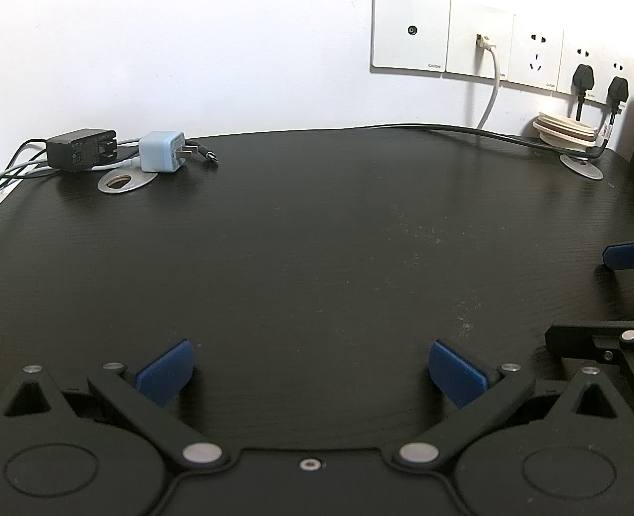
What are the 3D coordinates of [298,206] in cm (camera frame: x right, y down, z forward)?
(-1.3, -3.6, 25.6)

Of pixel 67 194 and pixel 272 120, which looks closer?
pixel 67 194

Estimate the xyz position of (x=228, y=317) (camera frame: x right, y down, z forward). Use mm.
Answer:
(-43, 29, 175)

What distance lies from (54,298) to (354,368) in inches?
6.90

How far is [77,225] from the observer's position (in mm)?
238

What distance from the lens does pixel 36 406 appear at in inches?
2.74

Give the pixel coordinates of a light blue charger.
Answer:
(162,157)

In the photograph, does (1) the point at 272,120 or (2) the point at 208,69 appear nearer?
(2) the point at 208,69

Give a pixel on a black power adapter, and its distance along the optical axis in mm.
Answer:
(82, 150), 288 mm

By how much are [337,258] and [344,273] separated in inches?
0.54

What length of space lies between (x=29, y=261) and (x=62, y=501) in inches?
9.27

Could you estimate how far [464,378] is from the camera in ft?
0.352

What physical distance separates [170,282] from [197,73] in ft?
0.860

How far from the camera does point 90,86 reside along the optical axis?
327mm

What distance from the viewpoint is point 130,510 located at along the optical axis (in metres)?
0.041

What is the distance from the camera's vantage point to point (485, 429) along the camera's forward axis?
0.215 ft

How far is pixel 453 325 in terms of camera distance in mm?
172

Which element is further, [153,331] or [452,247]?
[452,247]

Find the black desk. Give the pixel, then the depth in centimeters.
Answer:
(310, 242), 22.3 centimeters

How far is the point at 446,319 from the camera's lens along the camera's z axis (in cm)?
17.5
